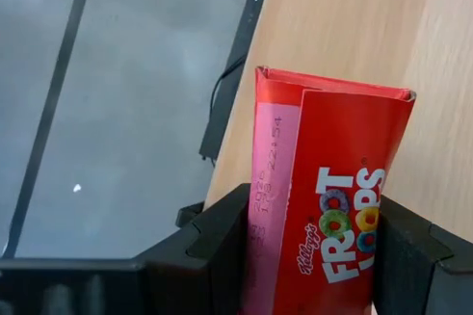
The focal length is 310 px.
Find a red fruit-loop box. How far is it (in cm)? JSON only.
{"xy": [330, 121], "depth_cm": 7.0}
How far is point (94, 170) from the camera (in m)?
1.441
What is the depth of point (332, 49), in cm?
20.9
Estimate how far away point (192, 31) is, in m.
1.359
